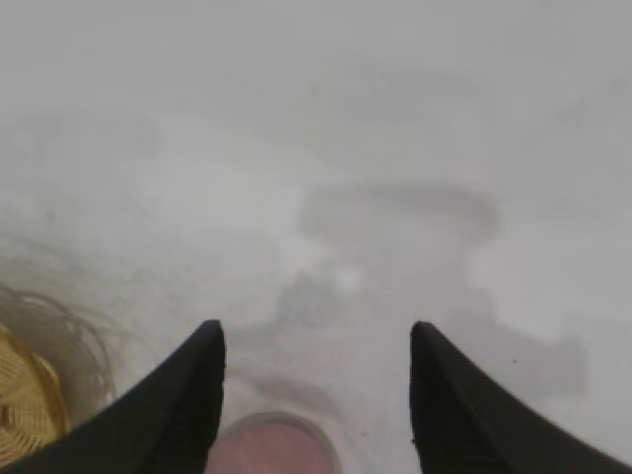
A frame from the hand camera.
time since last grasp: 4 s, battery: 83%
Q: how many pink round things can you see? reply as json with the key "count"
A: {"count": 1}
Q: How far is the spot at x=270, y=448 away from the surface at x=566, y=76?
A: around 195 mm
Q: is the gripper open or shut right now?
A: open
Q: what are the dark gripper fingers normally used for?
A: they're used for grasping and holding things.
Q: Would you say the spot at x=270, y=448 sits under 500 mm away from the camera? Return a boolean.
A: true
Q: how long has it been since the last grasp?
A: 4 s
